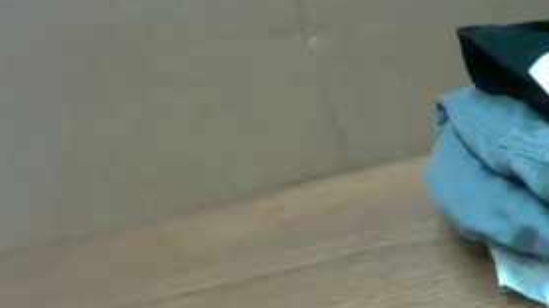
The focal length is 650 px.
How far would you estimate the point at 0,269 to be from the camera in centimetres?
73.3

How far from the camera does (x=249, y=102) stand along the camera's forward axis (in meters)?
0.636

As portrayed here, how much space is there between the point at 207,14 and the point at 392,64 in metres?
0.174

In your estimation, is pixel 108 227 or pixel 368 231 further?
pixel 108 227

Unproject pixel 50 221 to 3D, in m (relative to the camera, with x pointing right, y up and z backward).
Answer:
(-0.237, -0.074, -0.735)

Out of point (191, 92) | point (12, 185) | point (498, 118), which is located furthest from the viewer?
point (12, 185)

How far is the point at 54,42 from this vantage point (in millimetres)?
640

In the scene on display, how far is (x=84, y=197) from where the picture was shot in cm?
71.4

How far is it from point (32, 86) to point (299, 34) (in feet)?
0.868

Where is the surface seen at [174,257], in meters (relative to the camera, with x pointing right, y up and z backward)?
(-0.089, -0.095, -0.606)

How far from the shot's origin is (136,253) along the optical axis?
0.646m

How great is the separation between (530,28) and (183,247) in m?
0.365

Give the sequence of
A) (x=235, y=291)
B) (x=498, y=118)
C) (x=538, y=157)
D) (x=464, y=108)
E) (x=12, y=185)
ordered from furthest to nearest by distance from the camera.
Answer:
(x=12, y=185) → (x=235, y=291) → (x=464, y=108) → (x=498, y=118) → (x=538, y=157)

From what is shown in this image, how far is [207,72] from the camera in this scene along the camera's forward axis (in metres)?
0.630

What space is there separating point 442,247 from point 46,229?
0.463m

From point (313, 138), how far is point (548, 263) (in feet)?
1.079

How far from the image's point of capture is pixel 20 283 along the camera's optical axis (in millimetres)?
678

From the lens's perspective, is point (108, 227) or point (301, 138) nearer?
point (301, 138)

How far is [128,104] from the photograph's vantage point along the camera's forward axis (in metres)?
0.657

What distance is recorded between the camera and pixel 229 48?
0.615 m

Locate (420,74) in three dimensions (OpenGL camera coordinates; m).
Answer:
(0.137, 0.075, -0.595)

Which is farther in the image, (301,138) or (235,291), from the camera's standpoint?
(301,138)

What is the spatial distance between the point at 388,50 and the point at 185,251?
0.863 feet
